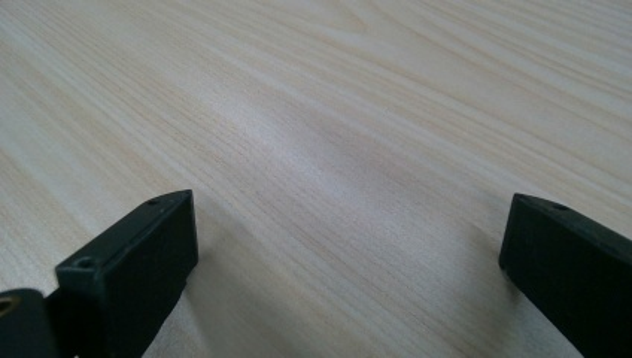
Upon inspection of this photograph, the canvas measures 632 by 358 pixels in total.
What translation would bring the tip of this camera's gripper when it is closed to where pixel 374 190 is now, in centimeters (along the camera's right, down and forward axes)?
(1.1, -0.3, -0.2)

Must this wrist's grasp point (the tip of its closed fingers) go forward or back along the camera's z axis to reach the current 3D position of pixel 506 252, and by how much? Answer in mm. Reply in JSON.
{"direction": "back", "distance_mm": 19}

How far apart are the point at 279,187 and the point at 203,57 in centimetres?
7.1

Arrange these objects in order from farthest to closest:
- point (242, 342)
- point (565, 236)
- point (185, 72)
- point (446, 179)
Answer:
point (185, 72), point (446, 179), point (242, 342), point (565, 236)

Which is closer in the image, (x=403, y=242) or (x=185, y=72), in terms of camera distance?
(x=403, y=242)

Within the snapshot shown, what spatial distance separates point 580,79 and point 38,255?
0.686 ft

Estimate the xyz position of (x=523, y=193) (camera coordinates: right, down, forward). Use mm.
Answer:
(71, 5, 110)

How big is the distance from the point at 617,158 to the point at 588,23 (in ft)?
0.238

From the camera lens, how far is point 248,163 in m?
0.116

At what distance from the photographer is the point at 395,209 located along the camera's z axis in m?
0.108

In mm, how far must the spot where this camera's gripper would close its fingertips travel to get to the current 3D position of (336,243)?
17

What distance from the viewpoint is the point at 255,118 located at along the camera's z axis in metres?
0.124

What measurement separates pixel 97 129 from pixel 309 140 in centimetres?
8.1

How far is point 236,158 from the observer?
0.383 feet

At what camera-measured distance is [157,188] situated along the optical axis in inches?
4.41

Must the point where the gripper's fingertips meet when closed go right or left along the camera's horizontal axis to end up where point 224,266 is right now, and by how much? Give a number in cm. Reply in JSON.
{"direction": "left", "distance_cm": 3.7}

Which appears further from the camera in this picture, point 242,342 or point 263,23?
point 263,23

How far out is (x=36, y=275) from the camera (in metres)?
0.099

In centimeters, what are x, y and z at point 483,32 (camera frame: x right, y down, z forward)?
(7.6, -6.6, 14.5)

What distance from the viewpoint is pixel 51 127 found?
124 millimetres

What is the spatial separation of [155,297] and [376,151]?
8.3 centimetres

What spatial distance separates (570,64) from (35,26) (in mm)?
239

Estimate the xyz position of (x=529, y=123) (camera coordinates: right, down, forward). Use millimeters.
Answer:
(82, -21, 123)

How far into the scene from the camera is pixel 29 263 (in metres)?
0.101

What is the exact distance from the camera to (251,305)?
95mm

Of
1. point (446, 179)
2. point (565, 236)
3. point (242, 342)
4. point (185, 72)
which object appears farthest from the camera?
point (185, 72)

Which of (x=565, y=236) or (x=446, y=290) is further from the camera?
(x=446, y=290)
